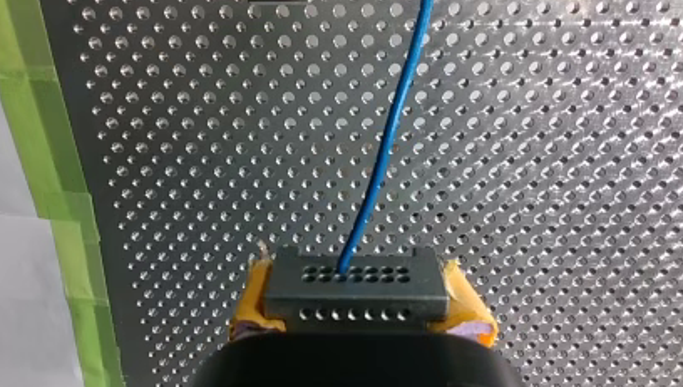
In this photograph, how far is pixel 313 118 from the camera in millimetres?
389

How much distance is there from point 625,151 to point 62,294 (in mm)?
499

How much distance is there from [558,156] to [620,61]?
0.078 meters

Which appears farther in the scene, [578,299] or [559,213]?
[578,299]

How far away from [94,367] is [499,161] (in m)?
0.434

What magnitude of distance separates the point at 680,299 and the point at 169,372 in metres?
0.478

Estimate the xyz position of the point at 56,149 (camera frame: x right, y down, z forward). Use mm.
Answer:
(-230, -35, 413)

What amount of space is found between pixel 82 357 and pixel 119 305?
0.267 feet

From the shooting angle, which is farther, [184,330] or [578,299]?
[184,330]

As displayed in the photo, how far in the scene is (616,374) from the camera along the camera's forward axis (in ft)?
1.543

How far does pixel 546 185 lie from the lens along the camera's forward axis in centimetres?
39.9

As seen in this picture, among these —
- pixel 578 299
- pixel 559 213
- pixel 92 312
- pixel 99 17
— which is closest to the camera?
pixel 99 17

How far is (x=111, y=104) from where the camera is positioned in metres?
0.394

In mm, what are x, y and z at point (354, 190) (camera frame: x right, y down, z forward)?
(10, -3, 410)

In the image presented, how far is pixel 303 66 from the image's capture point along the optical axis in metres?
0.374

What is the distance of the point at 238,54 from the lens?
1.225ft

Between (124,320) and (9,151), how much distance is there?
179mm

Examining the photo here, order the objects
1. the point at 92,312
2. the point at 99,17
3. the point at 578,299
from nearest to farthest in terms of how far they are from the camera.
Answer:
the point at 99,17 → the point at 578,299 → the point at 92,312

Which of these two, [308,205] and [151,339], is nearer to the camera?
[308,205]

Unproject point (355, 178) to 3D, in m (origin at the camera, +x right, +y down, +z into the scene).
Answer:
(0.012, -0.012, 0.406)

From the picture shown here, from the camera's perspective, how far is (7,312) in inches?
19.32

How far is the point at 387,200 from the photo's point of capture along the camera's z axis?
16.23 inches

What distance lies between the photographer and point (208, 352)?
1.603ft
